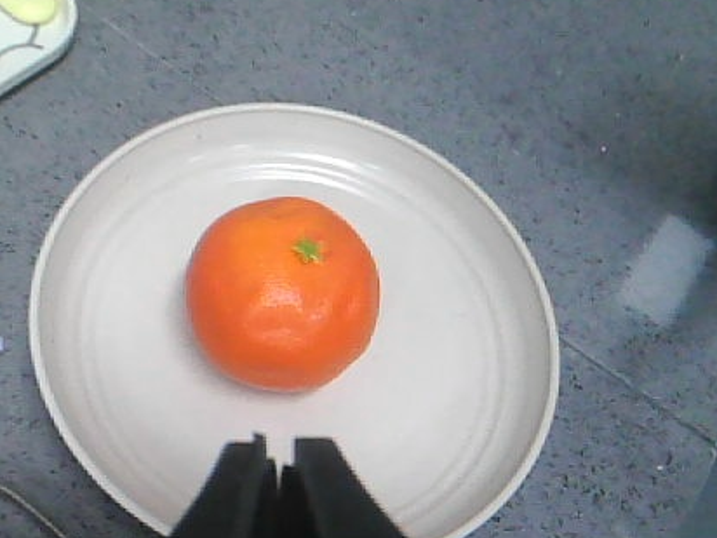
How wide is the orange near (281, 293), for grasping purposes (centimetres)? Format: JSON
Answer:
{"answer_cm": 6.9}
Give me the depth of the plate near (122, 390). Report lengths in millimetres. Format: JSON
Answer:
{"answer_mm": 319}
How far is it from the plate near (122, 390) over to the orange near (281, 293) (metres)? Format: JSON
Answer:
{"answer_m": 0.076}
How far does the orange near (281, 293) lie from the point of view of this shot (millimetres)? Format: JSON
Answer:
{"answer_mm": 290}
